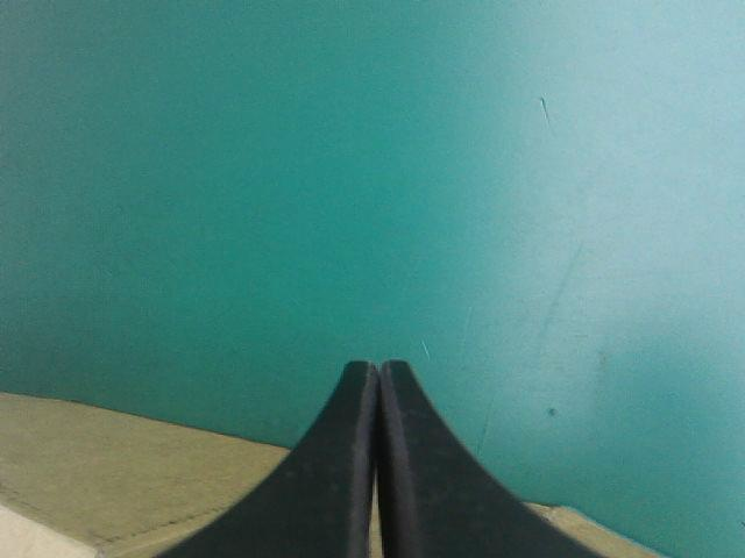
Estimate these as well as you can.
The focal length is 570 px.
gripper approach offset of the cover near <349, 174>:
268 millimetres
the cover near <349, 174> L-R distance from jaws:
16 millimetres left
